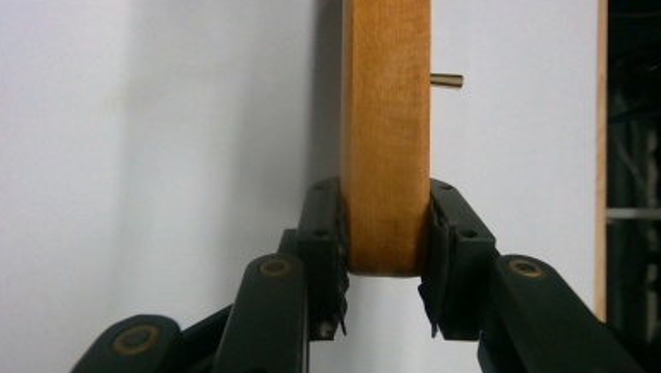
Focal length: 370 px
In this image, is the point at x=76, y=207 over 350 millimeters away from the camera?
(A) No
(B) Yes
A
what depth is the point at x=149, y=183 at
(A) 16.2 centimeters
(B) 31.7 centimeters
A
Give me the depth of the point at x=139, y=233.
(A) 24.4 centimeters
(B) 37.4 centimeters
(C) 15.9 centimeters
C
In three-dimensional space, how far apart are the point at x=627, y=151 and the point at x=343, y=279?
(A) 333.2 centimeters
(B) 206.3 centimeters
B
